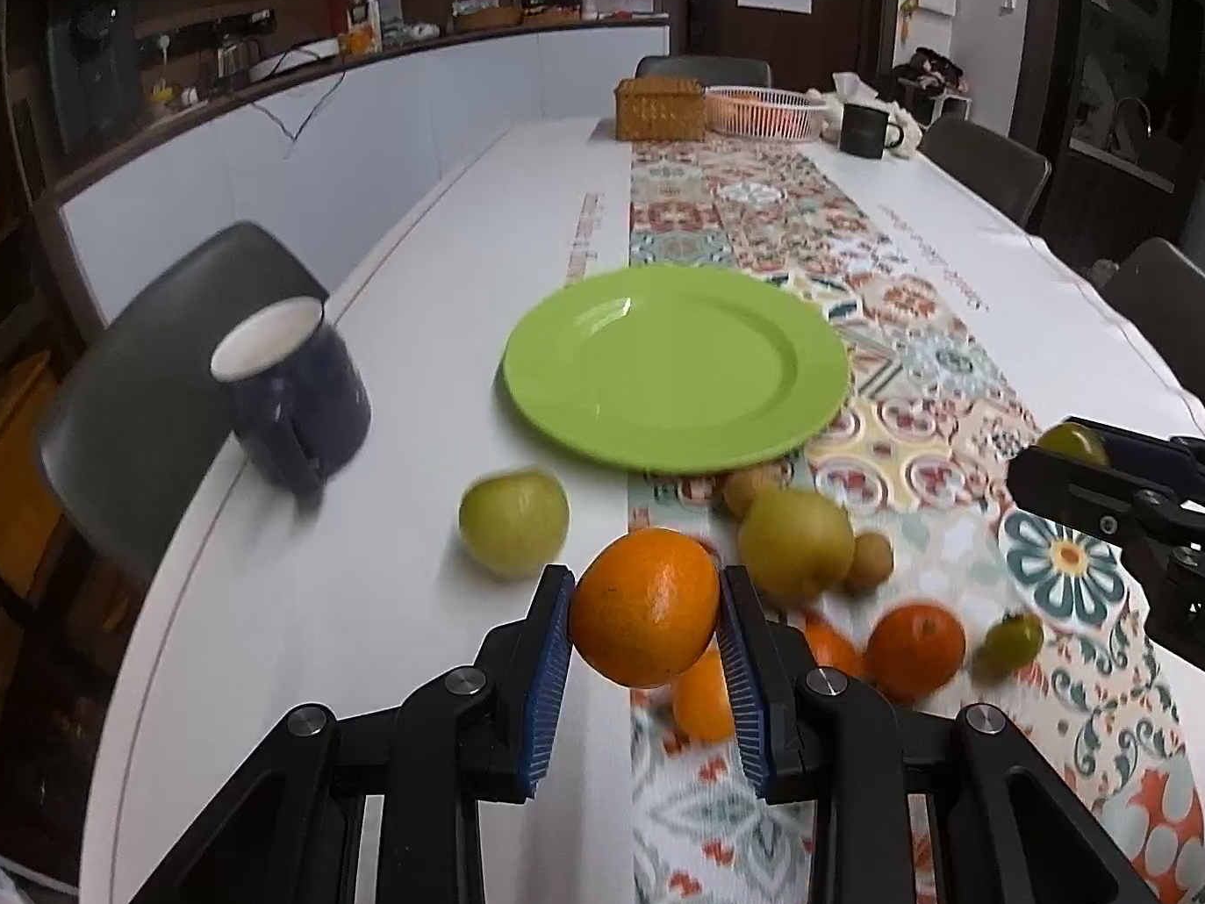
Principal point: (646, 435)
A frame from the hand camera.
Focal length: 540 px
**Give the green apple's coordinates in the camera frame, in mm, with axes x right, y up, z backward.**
(-53, -32, -214)

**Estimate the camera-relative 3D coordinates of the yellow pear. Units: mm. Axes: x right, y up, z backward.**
(59, -40, -204)

